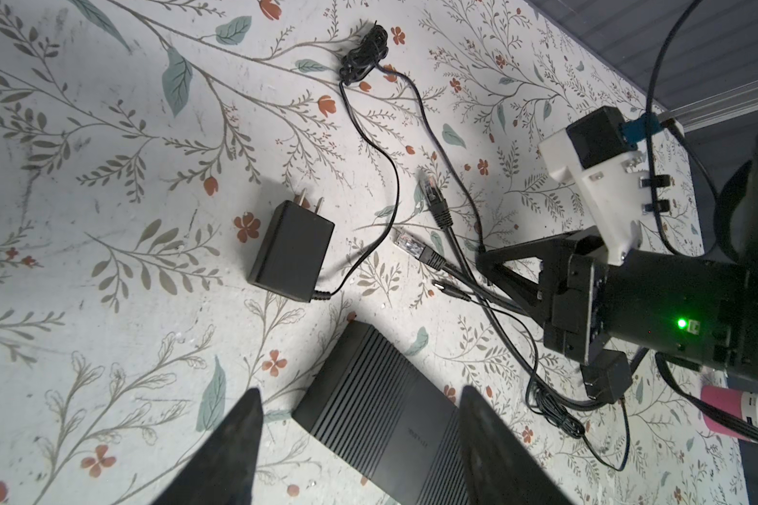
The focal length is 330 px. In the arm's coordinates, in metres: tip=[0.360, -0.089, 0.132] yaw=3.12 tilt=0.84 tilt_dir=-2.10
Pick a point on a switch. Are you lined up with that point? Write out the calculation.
Switch: pixel (378, 431)
Where the gripper would land, going straight down: (261, 356)
Error right in the picture ≈ 0.067 m
Error up in the picture ≈ -0.042 m
Picture right, in the arm's axes = (cos(yaw), sin(yaw)) = (cos(3.12), sin(3.12)) = (-1.000, 0.022)
Picture up, in the arm's axes = (-sin(yaw), cos(yaw)) = (-0.022, -1.000)
Move = error right · picture right + error up · picture up = 0.067 · (-1.000, 0.022) + (-0.042) · (-0.022, -1.000) = (-0.066, 0.043) m
Goal = tip + move = (0.360, -0.089) + (-0.066, 0.043) = (0.294, -0.046) m
Distance to move = √((-0.066)² + 0.043²) = 0.079 m
Lined up (within 0.02 m)? 0.079 ≥ 0.02, so no
